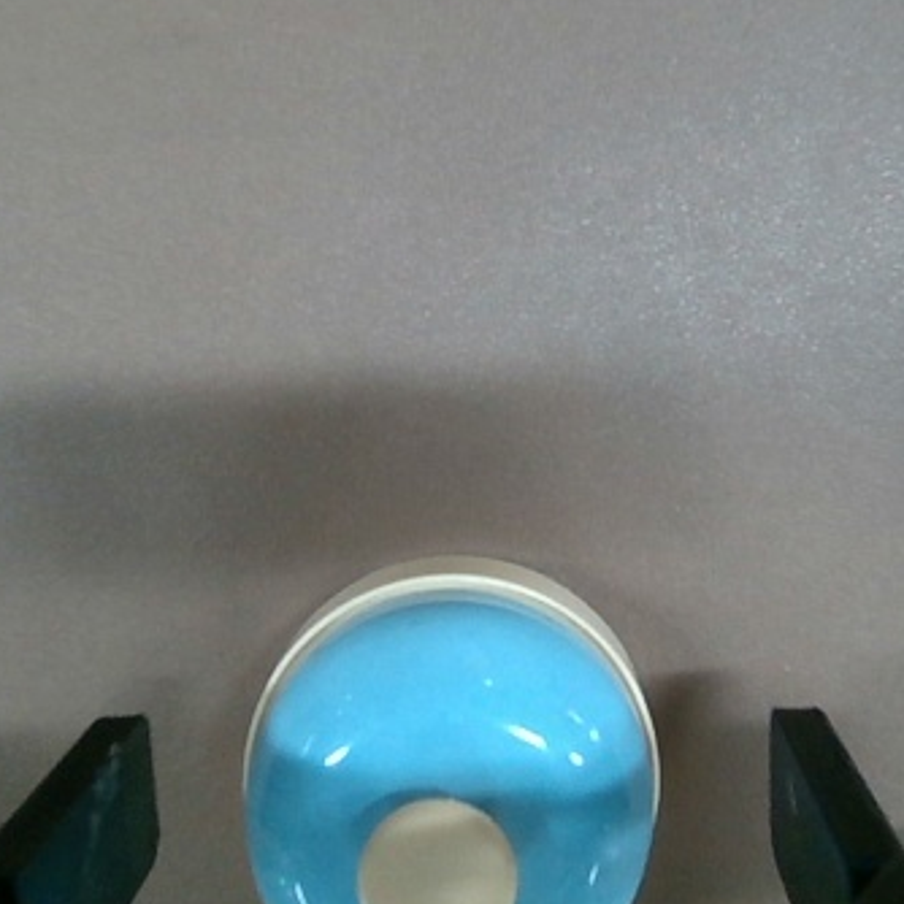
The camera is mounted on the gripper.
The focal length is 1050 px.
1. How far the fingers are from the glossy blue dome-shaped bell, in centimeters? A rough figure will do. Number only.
3
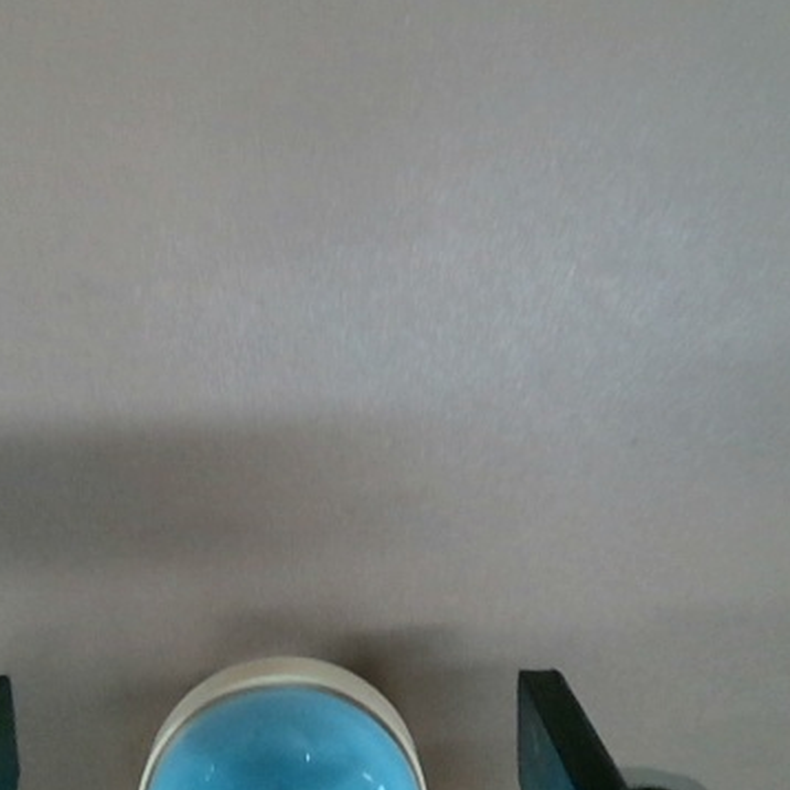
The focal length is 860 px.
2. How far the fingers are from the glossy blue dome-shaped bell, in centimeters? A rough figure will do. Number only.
2
